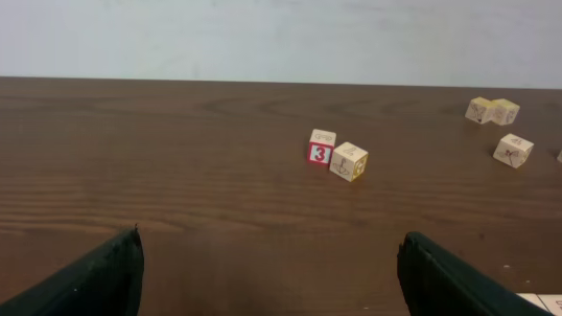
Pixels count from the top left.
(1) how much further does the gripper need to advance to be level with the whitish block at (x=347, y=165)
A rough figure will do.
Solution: Estimated 10 inches.
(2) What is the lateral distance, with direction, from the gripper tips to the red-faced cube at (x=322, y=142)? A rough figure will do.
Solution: Approximately 2 inches right.
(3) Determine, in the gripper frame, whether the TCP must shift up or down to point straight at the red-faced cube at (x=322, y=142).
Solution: It's down.
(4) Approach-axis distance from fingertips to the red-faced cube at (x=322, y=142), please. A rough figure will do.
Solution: 11 inches.
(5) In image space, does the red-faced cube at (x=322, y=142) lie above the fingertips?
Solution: Yes.
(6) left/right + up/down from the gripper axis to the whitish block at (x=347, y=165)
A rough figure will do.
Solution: Go 3 inches right and 5 inches down.
